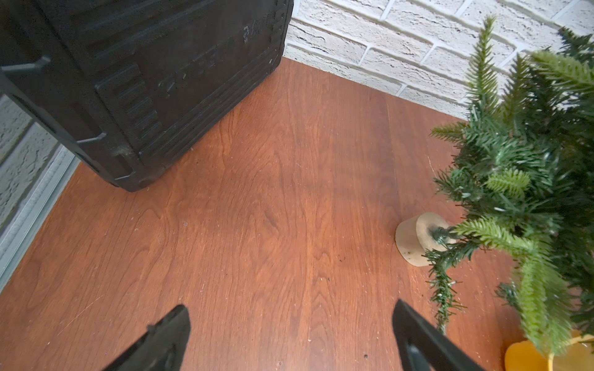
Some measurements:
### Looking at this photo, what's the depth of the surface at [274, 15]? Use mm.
That's 302 millimeters.

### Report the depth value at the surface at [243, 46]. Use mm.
279 millimeters or so.

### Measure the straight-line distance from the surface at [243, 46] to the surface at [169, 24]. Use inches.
About 4.8 inches, straight-line.

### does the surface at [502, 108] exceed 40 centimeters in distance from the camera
No.

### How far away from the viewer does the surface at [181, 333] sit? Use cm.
Maybe 8.2 centimeters.

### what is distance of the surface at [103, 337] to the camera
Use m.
Maybe 0.221 meters.

